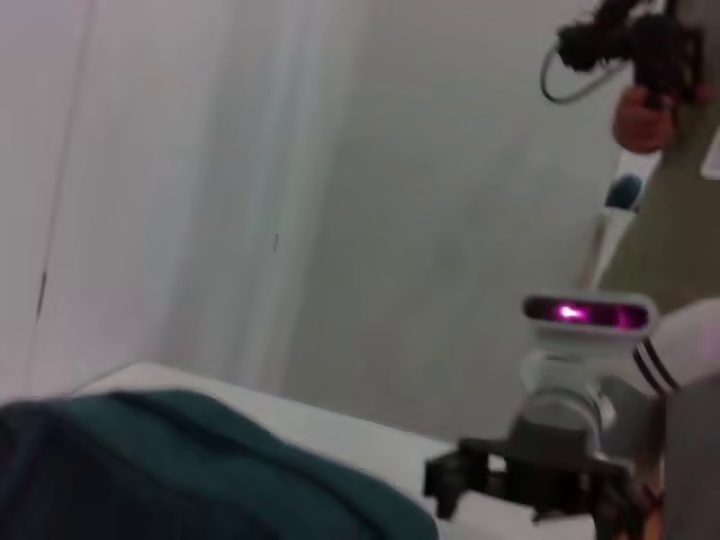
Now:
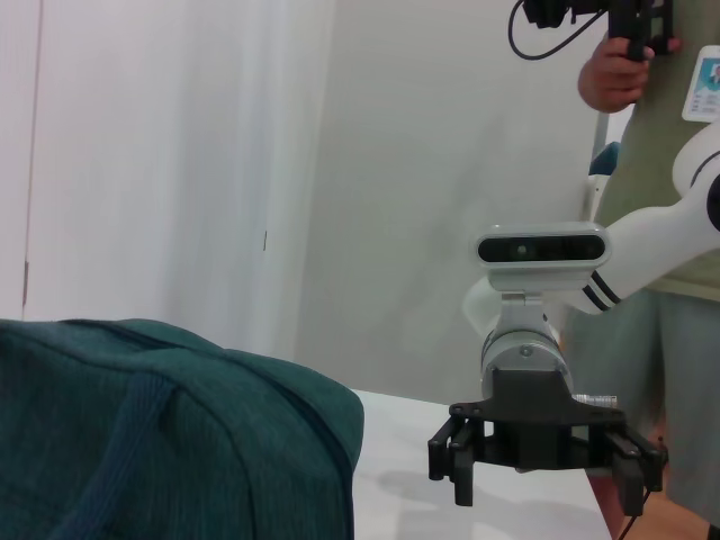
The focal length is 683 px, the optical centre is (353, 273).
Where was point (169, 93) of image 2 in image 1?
[201, 97]
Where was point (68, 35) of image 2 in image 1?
[110, 37]
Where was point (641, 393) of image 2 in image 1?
[645, 442]
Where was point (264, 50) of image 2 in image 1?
[296, 53]
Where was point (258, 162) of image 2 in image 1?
[277, 166]
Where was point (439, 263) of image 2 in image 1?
[444, 280]
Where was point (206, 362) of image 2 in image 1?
[287, 490]
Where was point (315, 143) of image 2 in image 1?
[332, 146]
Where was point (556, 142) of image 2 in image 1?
[574, 169]
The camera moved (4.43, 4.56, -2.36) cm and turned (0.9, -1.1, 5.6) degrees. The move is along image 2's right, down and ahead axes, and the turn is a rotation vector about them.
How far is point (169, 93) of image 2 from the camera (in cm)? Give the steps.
Same point in image 1: (201, 97)
Lens distortion: small
Corrected for the turn = (201, 97) rotated by (-0.9, 1.1, -5.6) degrees = (199, 124)
Parallax in y = 124 − 93 = 31 px
Pixels from centre = 124 − 273 = -149 px
Depth = (focal length × move down − pixels from centre × move ahead) / parallax = (683 × 4.56 − (-149) × (-2.36)) / 31 = (3114.48 − 351.64) / 31 = 2762.84 / 31 = 89.1 cm
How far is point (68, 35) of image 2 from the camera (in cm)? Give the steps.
Same point in image 1: (110, 37)
Lens distortion: small
Corrected for the turn = (110, 37) rotated by (-0.9, 1.1, -5.6) degrees = (105, 74)
Parallax in y = 74 − 35 = 39 px
Pixels from centre = 74 − 273 = -199 px
Depth = (focal length × move down − pixels from centre × move ahead) / parallax = (683 × 4.56 − (-199) × (-2.36)) / 39 = (3114.48 − 469.64) / 39 = 2644.84 / 39 = 67.8 cm
